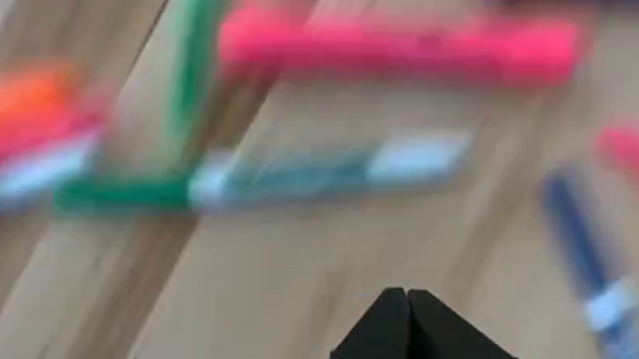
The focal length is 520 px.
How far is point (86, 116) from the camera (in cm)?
17.3
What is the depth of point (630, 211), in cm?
19.4
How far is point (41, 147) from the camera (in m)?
0.168
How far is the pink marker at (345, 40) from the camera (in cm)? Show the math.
Real size ≈ 12.4 cm
Opposite edges: (219, 36), (579, 50)
Size in the image = √((579 − 219)² + (50 − 36)²) = 360 px
Distance = focal length × real size ÷ size in the image = 520 × 12.4 ÷ 360 = 17.9 cm
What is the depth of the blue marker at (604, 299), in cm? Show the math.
Real size ≈ 1.9 cm
Opposite edges: (585, 307), (632, 289)
Size in the image = √((632 − 585)² + (307 − 289)²) = 50 px
Distance = focal length × real size ÷ size in the image = 520 × 1.9 ÷ 50 = 19.8 cm
